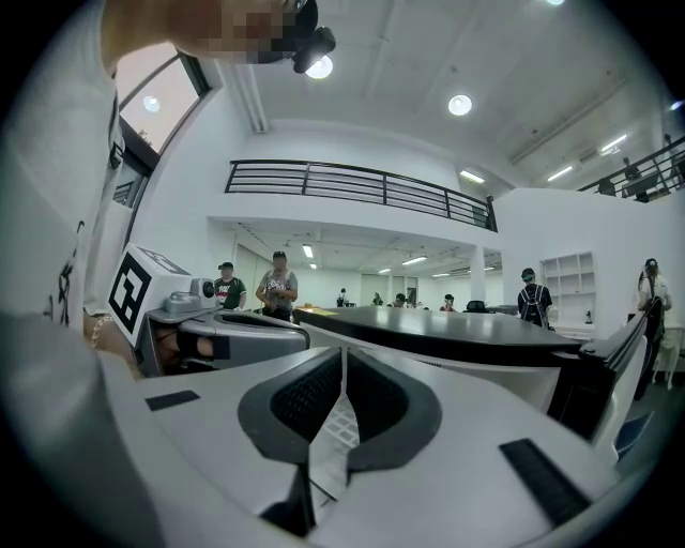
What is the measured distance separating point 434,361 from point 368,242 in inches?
138.34

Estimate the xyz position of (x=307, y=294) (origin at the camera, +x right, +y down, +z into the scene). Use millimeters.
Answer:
(-1132, 783, 4946)

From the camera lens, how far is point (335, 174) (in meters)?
2.735

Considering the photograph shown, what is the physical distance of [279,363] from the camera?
2.94 inches

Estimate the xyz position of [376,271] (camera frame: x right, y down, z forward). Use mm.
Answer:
(983, 47, 4893)

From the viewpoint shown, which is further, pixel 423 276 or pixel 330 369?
pixel 423 276

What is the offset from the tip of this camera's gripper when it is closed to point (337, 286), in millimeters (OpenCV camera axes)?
(-192, 464, 4932)

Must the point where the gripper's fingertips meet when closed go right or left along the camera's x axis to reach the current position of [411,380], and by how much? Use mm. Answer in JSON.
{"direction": "right", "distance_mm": 37}

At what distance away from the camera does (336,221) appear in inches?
98.95

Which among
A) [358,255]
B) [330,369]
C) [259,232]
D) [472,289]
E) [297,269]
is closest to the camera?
[330,369]

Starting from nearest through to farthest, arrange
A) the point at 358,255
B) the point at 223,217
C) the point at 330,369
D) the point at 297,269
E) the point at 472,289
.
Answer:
1. the point at 330,369
2. the point at 223,217
3. the point at 472,289
4. the point at 358,255
5. the point at 297,269

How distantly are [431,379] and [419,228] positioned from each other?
2988mm

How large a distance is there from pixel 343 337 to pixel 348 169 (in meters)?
3.218

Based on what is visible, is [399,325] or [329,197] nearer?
[399,325]

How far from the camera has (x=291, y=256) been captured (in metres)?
4.717

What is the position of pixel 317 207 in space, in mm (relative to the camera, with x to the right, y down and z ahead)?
(-431, -1012, 2499)

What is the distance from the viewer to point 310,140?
2.788m

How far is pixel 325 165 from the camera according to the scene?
271.4cm

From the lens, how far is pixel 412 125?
102.20 inches

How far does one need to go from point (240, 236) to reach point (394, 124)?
422.6cm

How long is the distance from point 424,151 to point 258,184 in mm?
3701

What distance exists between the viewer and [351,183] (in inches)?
108.63

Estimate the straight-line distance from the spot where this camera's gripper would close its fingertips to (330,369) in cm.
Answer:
2.1

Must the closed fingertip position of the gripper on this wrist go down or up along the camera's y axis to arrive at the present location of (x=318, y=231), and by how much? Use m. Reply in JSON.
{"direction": "up", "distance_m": 0.829}

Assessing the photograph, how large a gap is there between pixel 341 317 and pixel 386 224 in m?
2.578

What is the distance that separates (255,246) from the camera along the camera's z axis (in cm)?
416.6

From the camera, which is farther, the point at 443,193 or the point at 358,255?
the point at 358,255
